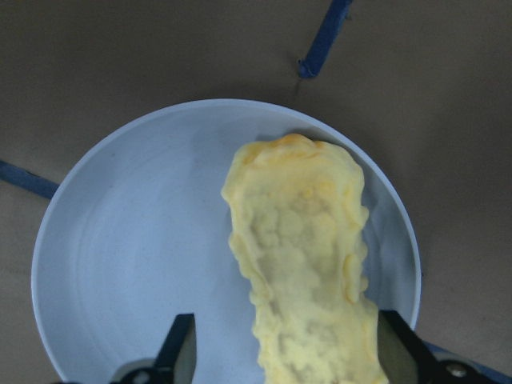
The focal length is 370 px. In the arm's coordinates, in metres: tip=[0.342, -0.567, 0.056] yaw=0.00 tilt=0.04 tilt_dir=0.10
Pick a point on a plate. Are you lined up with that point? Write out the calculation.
Plate: pixel (132, 254)
Going straight down, the gripper lands at: (282, 314)
Offset right in the picture ≈ -0.079 m
Offset up in the picture ≈ 0.020 m
Picture right, in the arm's axes = (cos(yaw), sin(yaw)) = (cos(0.00), sin(0.00)) = (1.000, 0.000)
Picture up, in the arm's axes = (-sin(yaw), cos(yaw)) = (0.000, 1.000)
Move = offset right × picture right + offset up × picture up = -0.079 × (1.000, 0.000) + 0.020 × (0.000, 1.000) = (-0.079, 0.020) m
New position = tip + move = (0.342, -0.567) + (-0.079, 0.020) = (0.263, -0.547) m
Distance to move = √((-0.079)² + 0.020²) = 0.081 m
Lined up (within 0.02 m)? 0.081 ≥ 0.02, so no
